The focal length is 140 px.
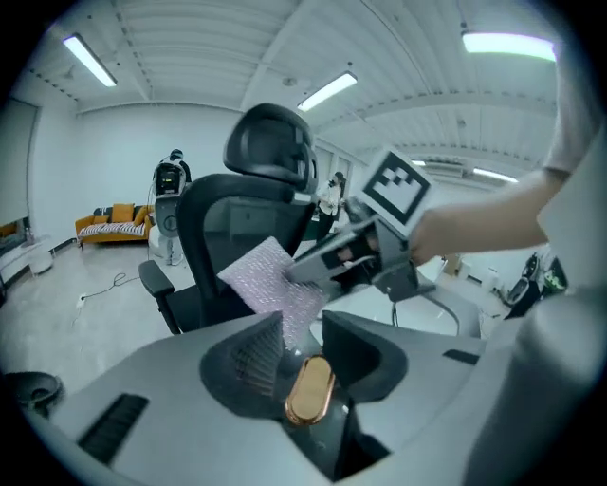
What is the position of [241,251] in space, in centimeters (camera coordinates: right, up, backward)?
(-15.4, -2.3, -34.0)

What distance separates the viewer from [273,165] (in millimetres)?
279

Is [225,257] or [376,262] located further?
[225,257]

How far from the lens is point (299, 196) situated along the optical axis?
0.343 m

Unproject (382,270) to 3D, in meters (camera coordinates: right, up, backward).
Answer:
(0.080, -0.028, -0.131)

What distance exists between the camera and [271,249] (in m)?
0.188

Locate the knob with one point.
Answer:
(310, 389)

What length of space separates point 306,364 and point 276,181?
310 mm

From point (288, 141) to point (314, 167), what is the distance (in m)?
0.094

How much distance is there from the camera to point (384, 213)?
11.6cm

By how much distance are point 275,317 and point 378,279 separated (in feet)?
0.402

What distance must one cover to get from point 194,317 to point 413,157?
16.813 ft

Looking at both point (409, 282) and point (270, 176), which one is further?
point (270, 176)

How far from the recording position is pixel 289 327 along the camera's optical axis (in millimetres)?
157

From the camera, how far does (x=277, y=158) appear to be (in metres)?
0.309

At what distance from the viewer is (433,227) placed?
12.1cm

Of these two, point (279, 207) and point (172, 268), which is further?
point (172, 268)

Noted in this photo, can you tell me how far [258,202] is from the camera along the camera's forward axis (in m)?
0.283
